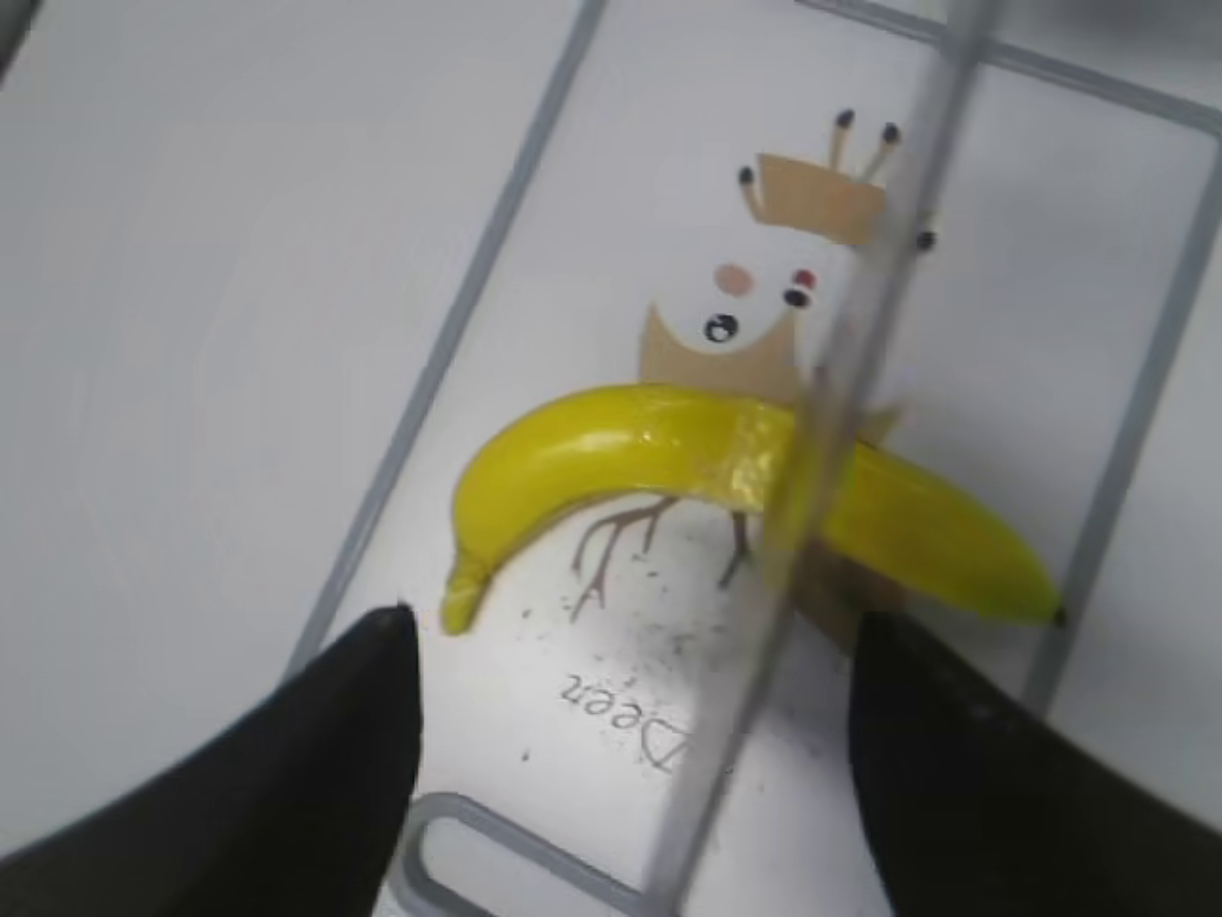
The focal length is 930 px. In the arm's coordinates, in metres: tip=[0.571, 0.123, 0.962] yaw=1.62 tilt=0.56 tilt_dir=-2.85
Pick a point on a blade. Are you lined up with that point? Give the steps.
Blade: pixel (841, 383)
Going straight down, the gripper lands at: (707, 641)
Error right in the picture ≈ 0.044 m
Error up in the picture ≈ 0.083 m
Picture right, in the arm's axes = (cos(yaw), sin(yaw)) = (cos(1.62), sin(1.62)) = (-0.049, 0.999)
Picture up, in the arm's axes = (-sin(yaw), cos(yaw)) = (-0.999, -0.049)
Move = error right × picture right + error up × picture up = 0.044 × (-0.049, 0.999) + 0.083 × (-0.999, -0.049) = (-0.085, 0.040) m
Goal = tip + move = (0.571, 0.123) + (-0.085, 0.040) = (0.486, 0.163) m
Length of the move = √((-0.085)² + 0.040²) = 0.094 m
Lined up (within 0.02 m)? 0.094 ≥ 0.02, so no
